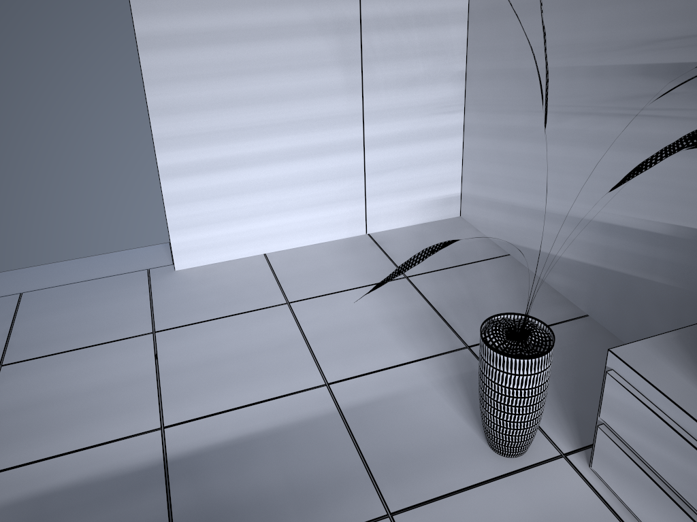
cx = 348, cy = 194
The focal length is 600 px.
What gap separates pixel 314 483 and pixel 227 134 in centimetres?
169

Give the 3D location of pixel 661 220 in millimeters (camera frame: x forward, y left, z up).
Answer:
(2150, -1124, -94)

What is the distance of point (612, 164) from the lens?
92.1 inches

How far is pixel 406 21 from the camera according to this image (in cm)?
306

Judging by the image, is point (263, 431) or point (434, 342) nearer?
point (263, 431)

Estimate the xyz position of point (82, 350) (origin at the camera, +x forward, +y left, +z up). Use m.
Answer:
(2.52, 1.12, -0.66)

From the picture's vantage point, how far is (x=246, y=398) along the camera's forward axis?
2.22 meters

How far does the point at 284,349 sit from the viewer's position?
2.47 meters

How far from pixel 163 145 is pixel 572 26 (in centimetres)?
189

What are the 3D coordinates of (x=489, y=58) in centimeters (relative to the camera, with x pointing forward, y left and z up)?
(304, -71, 69)

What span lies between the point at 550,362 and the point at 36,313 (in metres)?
2.29

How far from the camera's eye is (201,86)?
9.29 feet

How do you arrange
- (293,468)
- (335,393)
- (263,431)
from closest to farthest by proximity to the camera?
1. (293,468)
2. (263,431)
3. (335,393)

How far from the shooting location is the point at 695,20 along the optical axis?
1.89 m

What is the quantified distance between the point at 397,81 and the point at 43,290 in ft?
6.82

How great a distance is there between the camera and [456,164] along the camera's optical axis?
347cm

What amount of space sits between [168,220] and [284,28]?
1.11m

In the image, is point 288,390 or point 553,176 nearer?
point 288,390

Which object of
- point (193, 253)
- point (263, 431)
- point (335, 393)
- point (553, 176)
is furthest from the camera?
point (193, 253)

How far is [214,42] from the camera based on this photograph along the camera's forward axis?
2780mm

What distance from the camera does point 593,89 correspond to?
2368mm

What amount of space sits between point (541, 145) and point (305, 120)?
116 cm

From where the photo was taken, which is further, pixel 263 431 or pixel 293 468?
pixel 263 431
